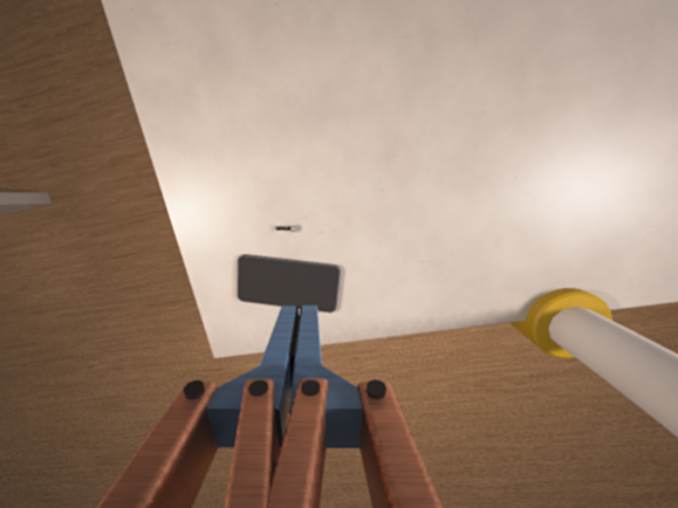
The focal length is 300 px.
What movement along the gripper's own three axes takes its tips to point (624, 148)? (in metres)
right 0.339, up 0.044, forward 0.275
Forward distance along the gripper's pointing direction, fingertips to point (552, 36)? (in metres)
0.304
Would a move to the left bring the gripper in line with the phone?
yes
